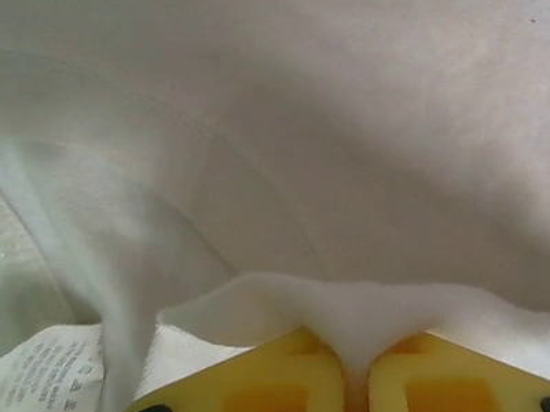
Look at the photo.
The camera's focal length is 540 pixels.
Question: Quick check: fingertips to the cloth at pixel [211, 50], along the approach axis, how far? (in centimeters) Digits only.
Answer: 5.7

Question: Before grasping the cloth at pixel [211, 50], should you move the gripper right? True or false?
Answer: False.

